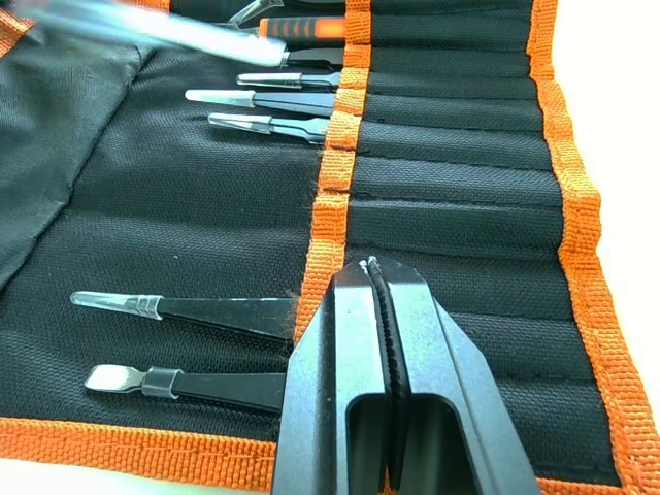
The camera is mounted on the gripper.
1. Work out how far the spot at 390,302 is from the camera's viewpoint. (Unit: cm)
7.3
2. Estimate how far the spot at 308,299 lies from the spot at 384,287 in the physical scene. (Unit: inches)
1.2
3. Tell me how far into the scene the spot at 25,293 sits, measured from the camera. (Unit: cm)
10.8
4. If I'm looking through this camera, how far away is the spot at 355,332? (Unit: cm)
6.7
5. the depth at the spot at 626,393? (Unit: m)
0.088
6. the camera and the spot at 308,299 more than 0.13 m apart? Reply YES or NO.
NO
